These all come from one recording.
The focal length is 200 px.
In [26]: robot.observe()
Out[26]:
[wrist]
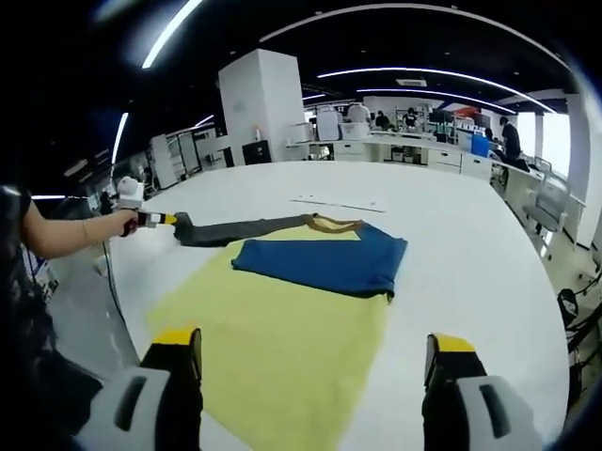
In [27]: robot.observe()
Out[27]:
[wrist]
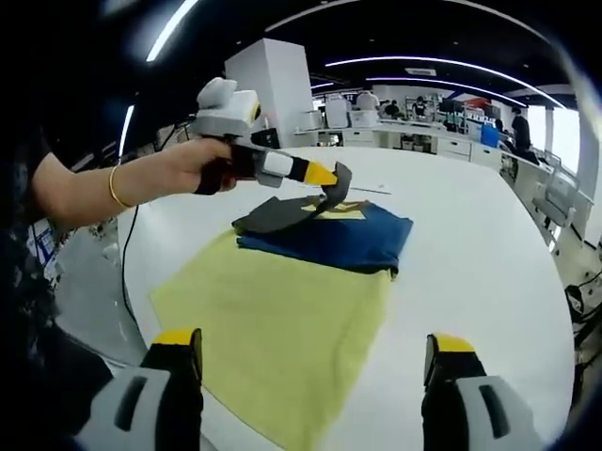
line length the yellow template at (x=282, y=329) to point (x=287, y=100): 317.5 cm
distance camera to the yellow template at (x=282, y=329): 21.2 cm
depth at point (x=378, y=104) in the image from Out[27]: 349.5 cm
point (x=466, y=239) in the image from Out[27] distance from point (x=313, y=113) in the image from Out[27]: 267.8 cm
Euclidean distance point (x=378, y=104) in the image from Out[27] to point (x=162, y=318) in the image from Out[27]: 490.3 cm
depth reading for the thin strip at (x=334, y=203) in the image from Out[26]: 56.0 cm
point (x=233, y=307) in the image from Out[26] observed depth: 27.5 cm
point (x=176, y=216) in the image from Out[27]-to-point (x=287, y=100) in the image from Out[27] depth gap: 184.8 cm
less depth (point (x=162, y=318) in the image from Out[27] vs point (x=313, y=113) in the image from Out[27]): point (x=162, y=318) in the image from Out[27]
